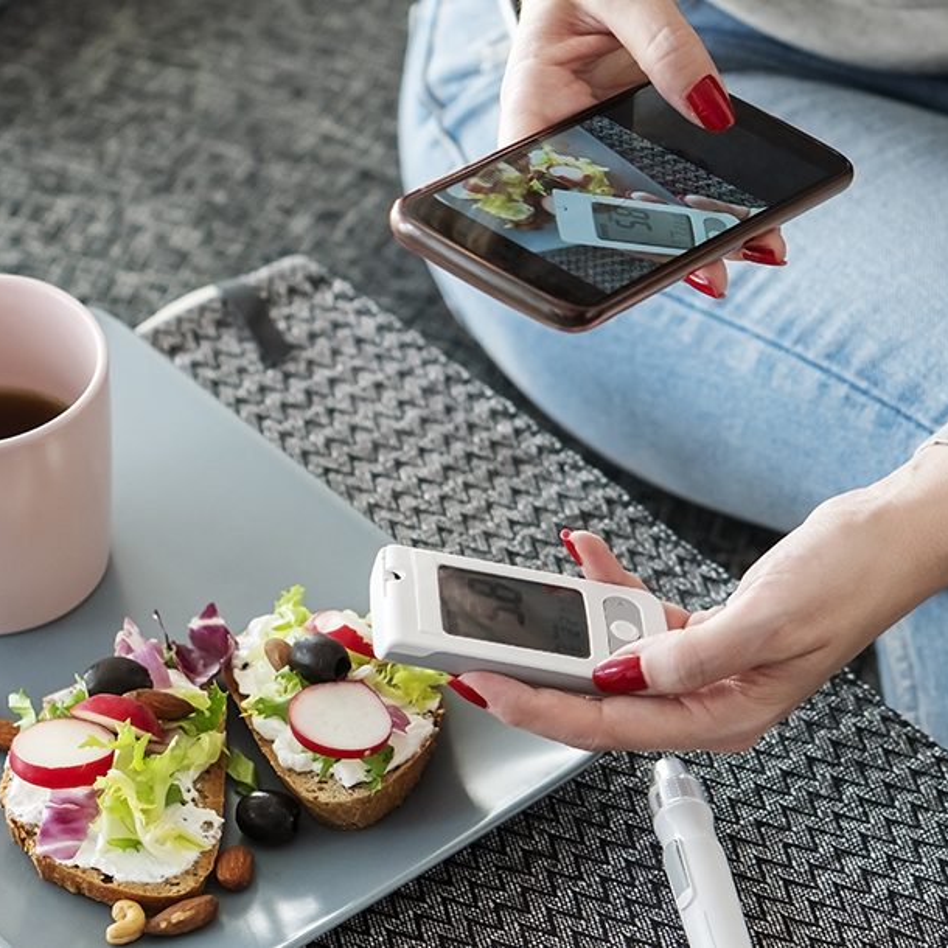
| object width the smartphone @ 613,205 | 2.3 in |
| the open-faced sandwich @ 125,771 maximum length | 3.4 in |
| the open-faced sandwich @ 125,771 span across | 2.4 in |
